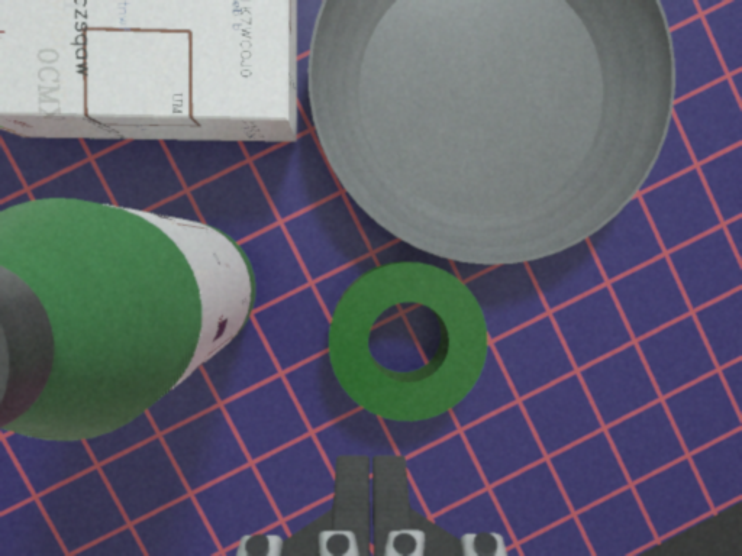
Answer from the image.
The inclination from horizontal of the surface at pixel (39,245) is 65 degrees.
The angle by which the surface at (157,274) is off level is 65 degrees.
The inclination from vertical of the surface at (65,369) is 25 degrees.
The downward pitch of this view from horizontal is 86 degrees.
